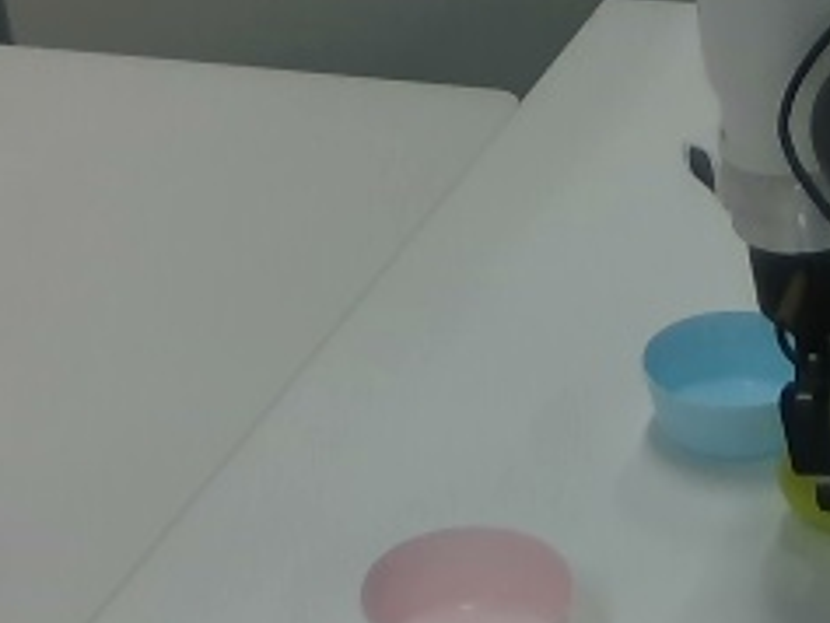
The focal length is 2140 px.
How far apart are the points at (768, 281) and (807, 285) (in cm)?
2.4
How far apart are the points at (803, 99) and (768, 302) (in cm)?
13.3
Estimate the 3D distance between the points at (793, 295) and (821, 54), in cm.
14.2
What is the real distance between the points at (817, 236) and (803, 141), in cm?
5.3
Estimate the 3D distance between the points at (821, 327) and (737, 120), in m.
0.125
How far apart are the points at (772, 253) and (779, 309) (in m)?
0.031
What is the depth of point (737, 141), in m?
1.064
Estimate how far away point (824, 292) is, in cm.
110.5
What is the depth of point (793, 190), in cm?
106.1
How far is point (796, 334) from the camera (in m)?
1.129
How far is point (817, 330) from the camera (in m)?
1.121
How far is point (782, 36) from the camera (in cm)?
100.7
